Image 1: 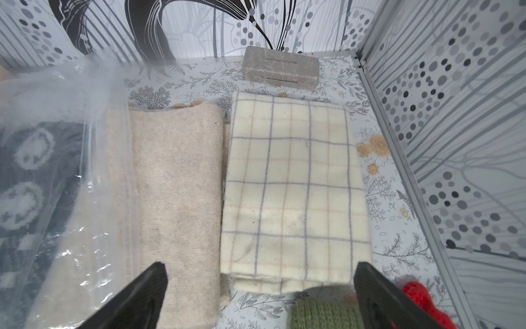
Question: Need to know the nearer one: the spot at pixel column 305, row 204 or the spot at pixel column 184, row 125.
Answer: spot at pixel column 305, row 204

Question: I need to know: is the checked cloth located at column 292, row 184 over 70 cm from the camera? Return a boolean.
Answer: false

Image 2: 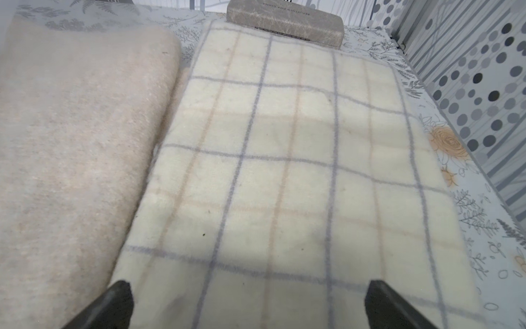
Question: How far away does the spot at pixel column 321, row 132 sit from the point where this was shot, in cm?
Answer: 18.5

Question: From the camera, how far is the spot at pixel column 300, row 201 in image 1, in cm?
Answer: 28.0

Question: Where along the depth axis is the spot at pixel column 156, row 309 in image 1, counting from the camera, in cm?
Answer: 8.7

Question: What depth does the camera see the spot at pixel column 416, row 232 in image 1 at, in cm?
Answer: 31.7

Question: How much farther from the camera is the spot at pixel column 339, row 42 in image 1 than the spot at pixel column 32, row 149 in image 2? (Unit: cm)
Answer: 32.7

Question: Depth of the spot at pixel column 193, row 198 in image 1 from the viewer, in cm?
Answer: 28.2

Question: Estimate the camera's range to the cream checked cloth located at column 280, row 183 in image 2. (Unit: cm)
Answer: 16.0

